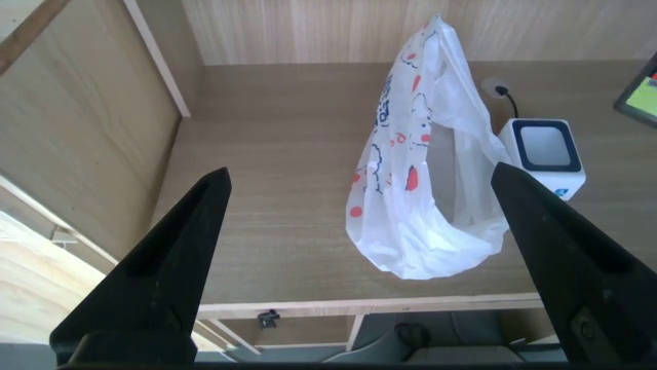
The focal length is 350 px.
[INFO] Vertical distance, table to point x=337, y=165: 0.0 centimetres
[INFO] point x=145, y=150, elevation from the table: 3.9 centimetres
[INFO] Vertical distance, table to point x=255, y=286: 0.0 centimetres
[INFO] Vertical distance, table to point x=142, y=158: 3.7 centimetres
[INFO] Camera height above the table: 43.7 centimetres
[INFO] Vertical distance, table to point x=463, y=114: 5.7 centimetres
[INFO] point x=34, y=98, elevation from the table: 20.9 centimetres
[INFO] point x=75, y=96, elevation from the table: 17.6 centimetres
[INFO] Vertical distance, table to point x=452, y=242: 9.6 centimetres
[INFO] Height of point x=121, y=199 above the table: 4.1 centimetres
